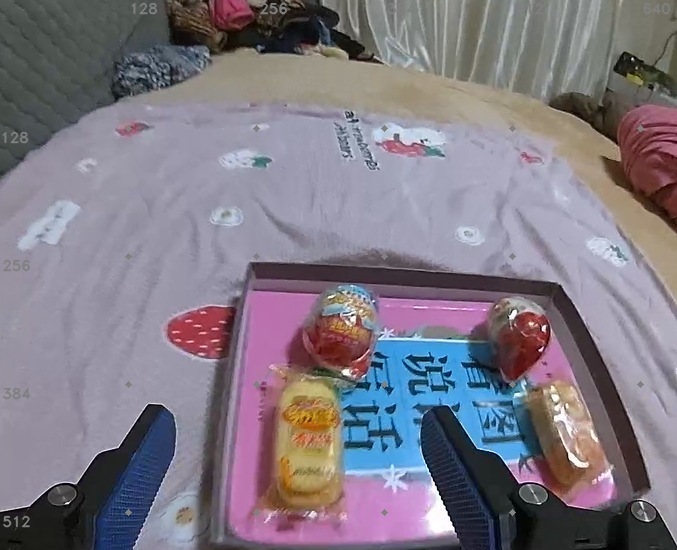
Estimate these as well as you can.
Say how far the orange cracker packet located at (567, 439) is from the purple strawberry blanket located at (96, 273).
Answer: 42.3 cm.
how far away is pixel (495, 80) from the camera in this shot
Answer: 236.2 cm.
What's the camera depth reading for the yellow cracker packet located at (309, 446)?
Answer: 22.3 cm.
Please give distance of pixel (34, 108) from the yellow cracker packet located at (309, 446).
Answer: 81.9 cm.
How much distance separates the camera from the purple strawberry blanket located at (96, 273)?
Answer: 34.1 cm.
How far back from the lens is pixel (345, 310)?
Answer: 28.6 cm.
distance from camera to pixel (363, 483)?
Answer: 23.5 cm.
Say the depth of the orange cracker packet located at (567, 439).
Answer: 24.1 cm.
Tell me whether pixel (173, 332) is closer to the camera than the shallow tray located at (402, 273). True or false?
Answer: True.
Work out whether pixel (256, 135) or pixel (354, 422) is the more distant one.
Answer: Pixel (256, 135).
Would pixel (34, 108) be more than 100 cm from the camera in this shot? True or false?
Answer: False.
